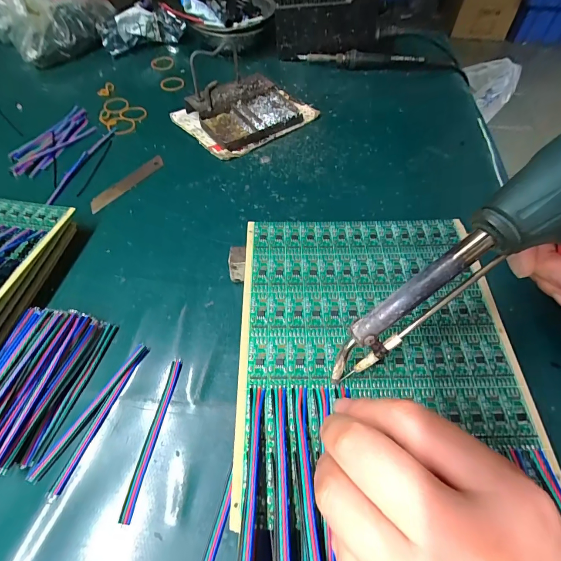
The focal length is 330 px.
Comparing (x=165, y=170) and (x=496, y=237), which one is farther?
(x=165, y=170)

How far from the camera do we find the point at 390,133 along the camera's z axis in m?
0.411

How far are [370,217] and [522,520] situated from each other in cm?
26.3

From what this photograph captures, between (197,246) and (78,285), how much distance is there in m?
0.102

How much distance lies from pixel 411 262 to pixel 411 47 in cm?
44.9

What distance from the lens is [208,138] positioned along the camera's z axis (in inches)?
15.41

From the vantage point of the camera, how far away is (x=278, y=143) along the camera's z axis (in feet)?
1.300

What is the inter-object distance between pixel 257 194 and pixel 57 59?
0.414m

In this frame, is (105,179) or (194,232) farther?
(105,179)

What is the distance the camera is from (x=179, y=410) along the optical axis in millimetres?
221

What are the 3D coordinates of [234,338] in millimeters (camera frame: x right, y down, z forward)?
(-35, 44, 254)

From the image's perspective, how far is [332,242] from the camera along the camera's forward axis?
250 mm

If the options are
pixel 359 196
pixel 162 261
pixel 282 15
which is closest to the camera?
pixel 162 261

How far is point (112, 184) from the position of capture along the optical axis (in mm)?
351

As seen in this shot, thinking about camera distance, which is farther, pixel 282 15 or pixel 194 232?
pixel 282 15

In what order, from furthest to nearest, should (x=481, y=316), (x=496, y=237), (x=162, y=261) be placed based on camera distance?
(x=162, y=261) > (x=481, y=316) > (x=496, y=237)

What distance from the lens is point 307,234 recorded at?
0.254 metres

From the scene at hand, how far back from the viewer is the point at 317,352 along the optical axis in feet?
0.665

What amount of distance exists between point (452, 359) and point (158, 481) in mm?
190

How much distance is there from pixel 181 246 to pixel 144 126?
0.689 ft

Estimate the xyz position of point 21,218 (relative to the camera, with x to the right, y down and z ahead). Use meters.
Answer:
(-0.221, -0.053, 0.284)

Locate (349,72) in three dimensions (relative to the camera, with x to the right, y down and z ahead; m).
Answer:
(0.102, -0.305, 0.487)

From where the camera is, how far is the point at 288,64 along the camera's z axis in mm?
514
